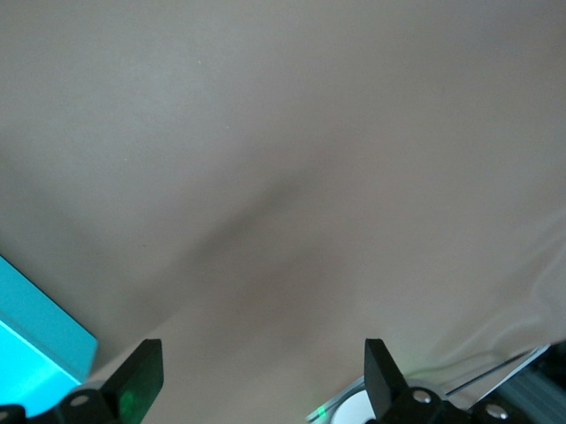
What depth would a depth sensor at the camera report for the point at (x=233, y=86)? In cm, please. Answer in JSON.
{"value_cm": 46.9}

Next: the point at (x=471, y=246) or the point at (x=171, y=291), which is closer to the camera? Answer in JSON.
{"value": "point at (x=171, y=291)"}

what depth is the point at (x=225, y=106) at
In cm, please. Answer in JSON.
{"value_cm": 47.4}

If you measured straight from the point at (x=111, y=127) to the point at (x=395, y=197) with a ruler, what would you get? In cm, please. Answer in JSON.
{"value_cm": 44.1}

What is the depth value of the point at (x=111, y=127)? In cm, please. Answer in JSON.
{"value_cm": 44.7}

